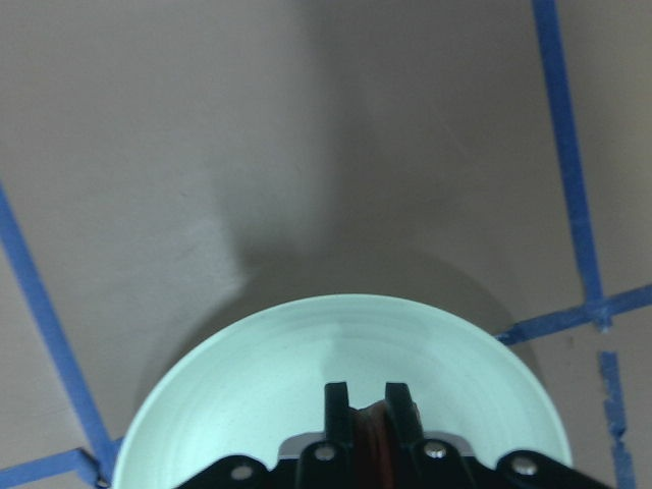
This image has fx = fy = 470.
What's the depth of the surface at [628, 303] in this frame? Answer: I'd estimate 22.2 cm.
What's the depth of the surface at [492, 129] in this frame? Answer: I'd estimate 20.4 cm.
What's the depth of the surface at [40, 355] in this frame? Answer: I'd estimate 20.9 cm.
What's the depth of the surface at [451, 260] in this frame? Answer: I'd estimate 21.3 cm.
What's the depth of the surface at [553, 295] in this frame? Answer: I'd estimate 21.9 cm.
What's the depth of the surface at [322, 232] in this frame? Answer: I'd estimate 20.7 cm.
